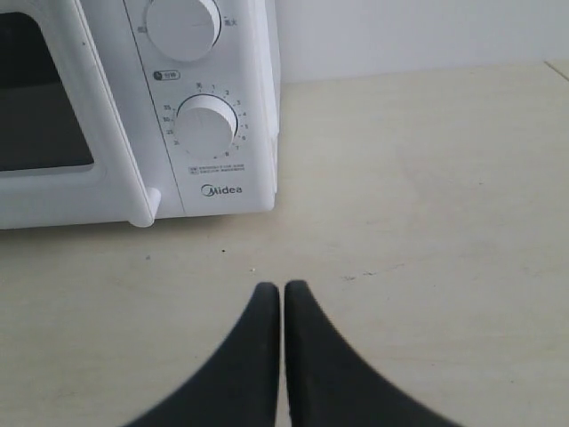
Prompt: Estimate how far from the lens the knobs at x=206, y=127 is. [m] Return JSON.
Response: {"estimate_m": 0.327}

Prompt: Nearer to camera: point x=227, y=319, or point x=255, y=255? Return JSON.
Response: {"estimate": "point x=227, y=319"}

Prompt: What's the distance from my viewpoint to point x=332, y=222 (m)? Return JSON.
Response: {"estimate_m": 0.410}

